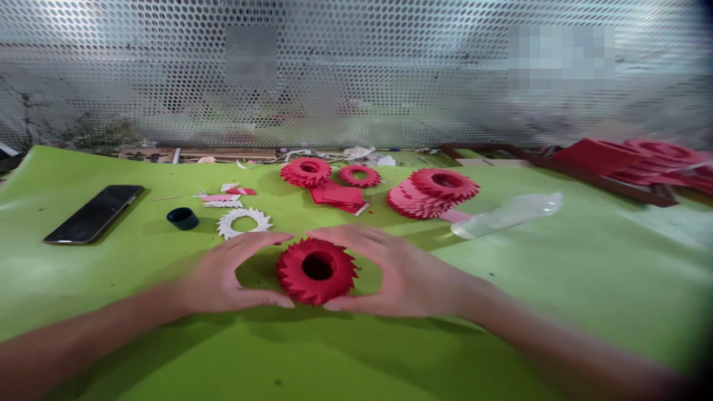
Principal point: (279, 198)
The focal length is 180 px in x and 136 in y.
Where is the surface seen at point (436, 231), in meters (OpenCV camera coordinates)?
(0.279, 0.079, 0.315)

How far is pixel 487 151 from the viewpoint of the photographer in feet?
1.92

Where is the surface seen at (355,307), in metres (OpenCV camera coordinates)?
(0.070, 0.134, 0.163)

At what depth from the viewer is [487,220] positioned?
10.70 inches

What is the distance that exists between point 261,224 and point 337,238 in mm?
166

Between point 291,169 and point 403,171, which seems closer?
point 291,169

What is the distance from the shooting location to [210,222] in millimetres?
320

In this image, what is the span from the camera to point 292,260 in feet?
0.67

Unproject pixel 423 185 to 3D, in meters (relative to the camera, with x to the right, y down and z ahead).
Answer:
(0.235, -0.027, 0.289)

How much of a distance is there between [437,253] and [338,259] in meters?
0.20

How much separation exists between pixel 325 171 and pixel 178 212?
292 mm

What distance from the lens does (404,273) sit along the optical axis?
0.515ft

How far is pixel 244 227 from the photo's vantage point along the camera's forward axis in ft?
1.03

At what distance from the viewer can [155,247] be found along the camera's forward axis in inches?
10.80

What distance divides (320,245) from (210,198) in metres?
0.25

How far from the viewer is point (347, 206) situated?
1.141 ft

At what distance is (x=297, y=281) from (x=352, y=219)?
0.644 ft

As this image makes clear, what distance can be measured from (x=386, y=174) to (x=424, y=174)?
12.9cm

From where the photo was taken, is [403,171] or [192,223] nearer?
[192,223]

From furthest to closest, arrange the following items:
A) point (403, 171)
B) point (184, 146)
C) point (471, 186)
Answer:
1. point (184, 146)
2. point (403, 171)
3. point (471, 186)

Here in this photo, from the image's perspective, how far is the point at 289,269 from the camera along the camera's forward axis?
0.643 feet

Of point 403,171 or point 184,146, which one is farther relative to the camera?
point 184,146

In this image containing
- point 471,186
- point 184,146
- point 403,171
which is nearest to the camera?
point 471,186
